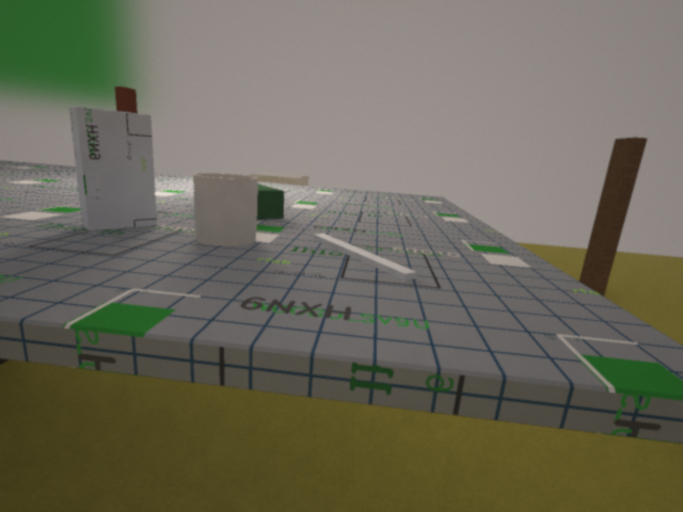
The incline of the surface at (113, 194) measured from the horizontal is 90°.
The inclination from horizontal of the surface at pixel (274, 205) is 90°.
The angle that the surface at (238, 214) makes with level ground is 89°.
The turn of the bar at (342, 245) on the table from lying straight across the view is 57°.
